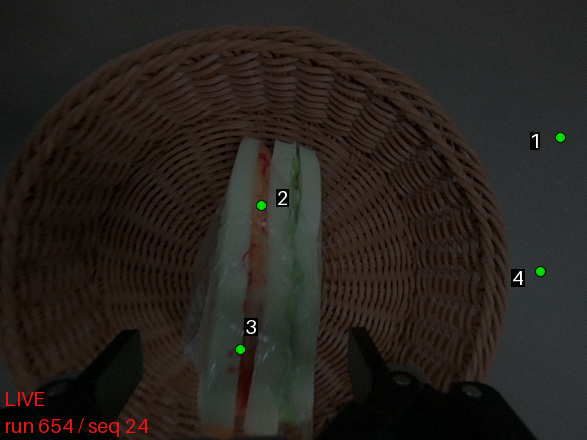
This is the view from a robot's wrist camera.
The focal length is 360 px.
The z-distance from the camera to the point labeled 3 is 15.2 cm.
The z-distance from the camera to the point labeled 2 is 18.2 cm.
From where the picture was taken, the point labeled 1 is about 25.8 cm away.
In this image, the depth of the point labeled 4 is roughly 26.9 cm.
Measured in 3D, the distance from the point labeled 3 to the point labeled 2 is 7.0 cm.
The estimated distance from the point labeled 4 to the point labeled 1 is 10.1 cm.
